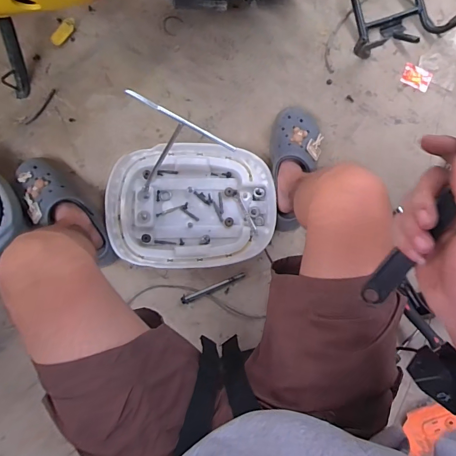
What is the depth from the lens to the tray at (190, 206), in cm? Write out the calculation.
Opposite edges: (104, 206), (276, 206)
Physical size across the view: about 37.8 cm
Size in the image = 276 - 104 = 172 px
Focal length: about 370 px
Depth = focal length * physical size / size in the image = 370 * 37.8 / 172 = 81.3 cm
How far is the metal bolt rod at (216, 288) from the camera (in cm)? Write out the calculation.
Opposite edges: (181, 301), (245, 273)
Physical size across the view: about 15.4 cm
Size in the image = sqrt((245 - 181)^2 + (301 - 273)^2) = 70 px
Depth = focal length * physical size / size in the image = 370 * 15.4 / 70 = 81.4 cm
